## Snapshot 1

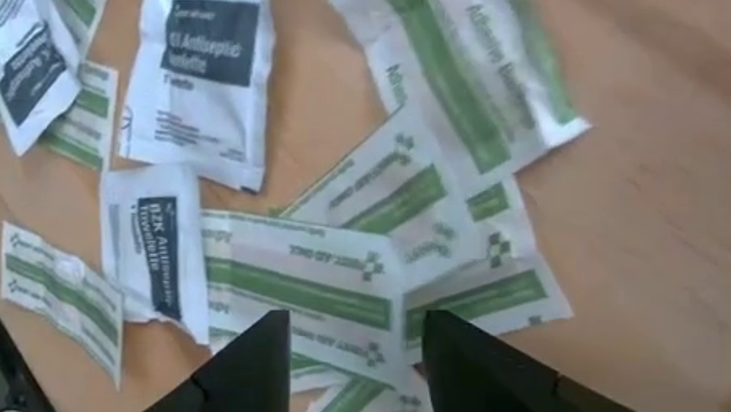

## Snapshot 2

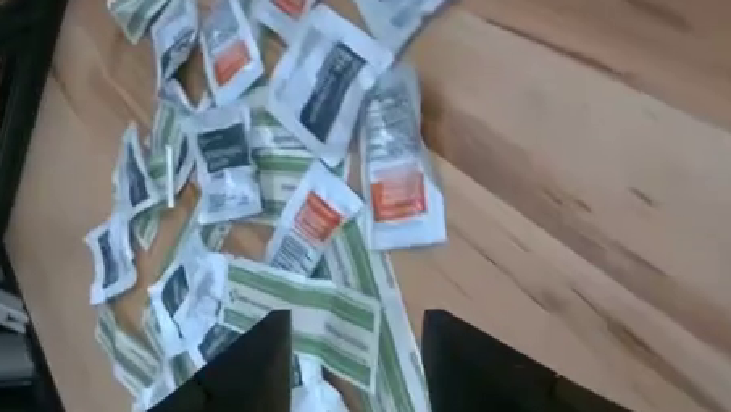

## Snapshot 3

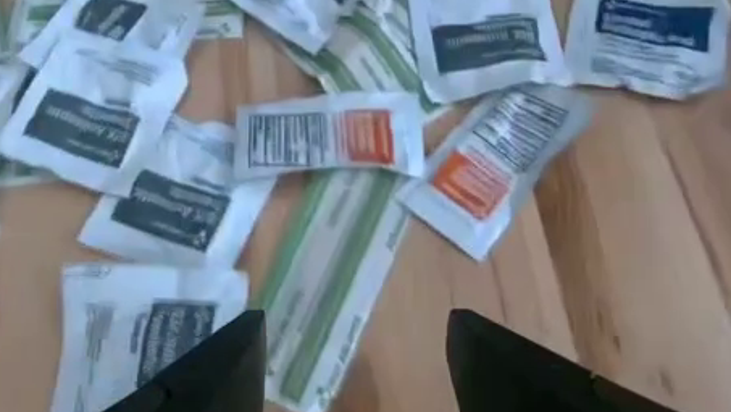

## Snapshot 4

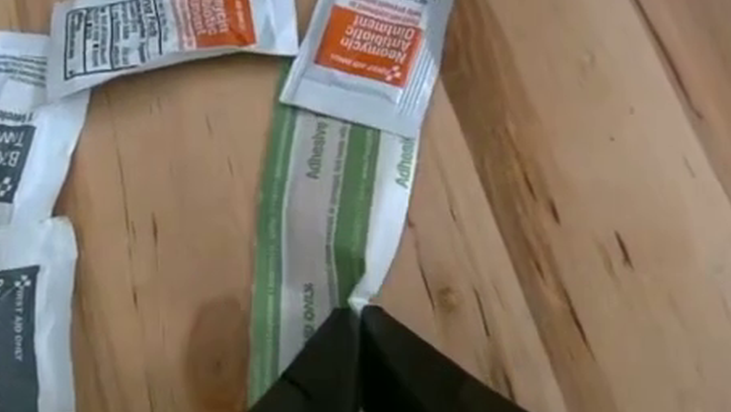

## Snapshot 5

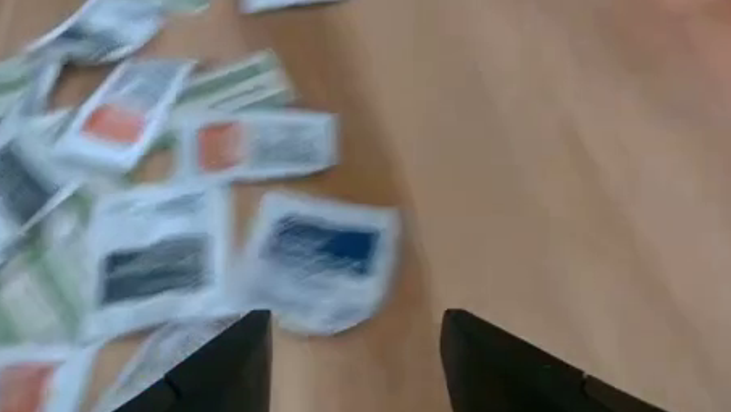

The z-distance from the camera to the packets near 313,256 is 17.5 centimetres.
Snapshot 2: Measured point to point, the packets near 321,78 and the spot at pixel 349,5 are 3.0 centimetres apart.
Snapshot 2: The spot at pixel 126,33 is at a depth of 33.1 centimetres.
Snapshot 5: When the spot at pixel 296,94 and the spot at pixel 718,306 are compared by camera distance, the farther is the spot at pixel 296,94.
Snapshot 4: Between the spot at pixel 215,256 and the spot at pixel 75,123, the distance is 5.3 centimetres.
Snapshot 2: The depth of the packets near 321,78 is 21.7 centimetres.
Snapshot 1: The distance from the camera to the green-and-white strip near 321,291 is 12.6 centimetres.
